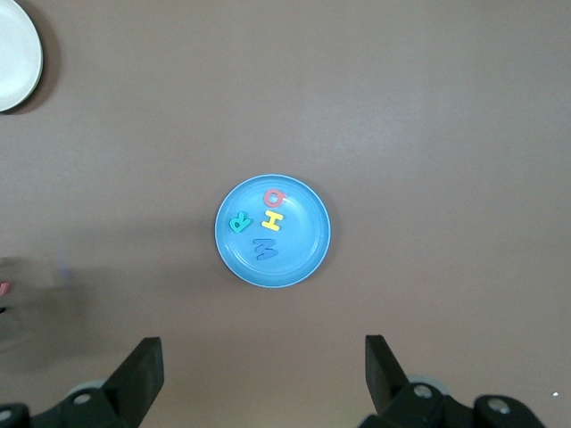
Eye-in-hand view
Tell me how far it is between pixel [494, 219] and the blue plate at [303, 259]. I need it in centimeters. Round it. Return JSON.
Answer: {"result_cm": 34}
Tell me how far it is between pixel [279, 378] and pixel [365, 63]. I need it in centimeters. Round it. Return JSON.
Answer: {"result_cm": 59}
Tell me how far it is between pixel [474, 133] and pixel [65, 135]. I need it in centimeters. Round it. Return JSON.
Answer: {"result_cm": 71}
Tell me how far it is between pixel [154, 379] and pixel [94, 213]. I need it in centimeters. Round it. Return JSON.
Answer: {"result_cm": 57}
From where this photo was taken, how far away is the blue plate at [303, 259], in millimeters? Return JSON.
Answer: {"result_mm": 610}
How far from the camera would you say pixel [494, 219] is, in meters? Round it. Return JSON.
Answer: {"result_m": 0.60}
